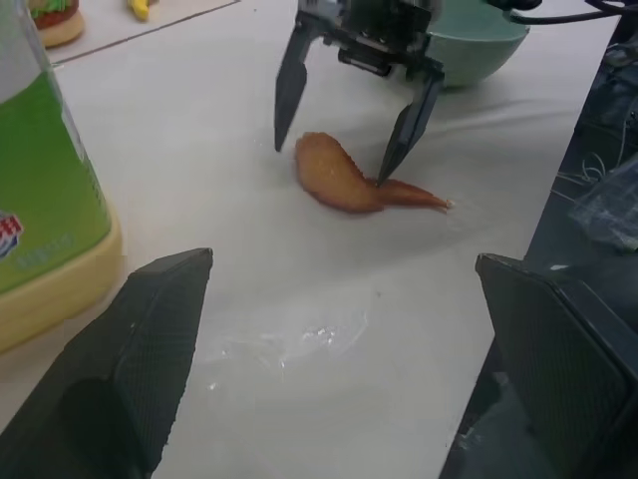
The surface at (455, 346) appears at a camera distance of 19 cm.
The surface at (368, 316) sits 20 cm from the camera.
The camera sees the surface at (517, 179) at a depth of 28 cm.
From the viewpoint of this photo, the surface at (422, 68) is 24 cm away.
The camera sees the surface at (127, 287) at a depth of 7 cm.
